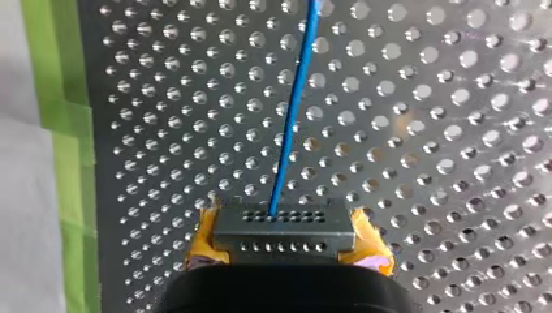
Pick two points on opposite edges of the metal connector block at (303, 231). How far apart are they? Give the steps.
Real span ≈ 4.3 cm
Endpoints: (214, 231), (353, 231)
Span in the image = 353 − 214 = 139 px
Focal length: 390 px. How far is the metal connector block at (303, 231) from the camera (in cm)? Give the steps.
Distance from the camera = focal length × real span / span in the image = 390 × 4.3 / 139 = 12.1 cm
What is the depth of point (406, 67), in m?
0.219
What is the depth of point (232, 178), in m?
0.277
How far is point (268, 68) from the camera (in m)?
0.243
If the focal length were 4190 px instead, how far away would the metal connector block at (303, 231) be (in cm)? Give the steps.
Distance from the camera = focal length × real span / span in the image = 4190 × 4.3 / 139 = 129.6 cm
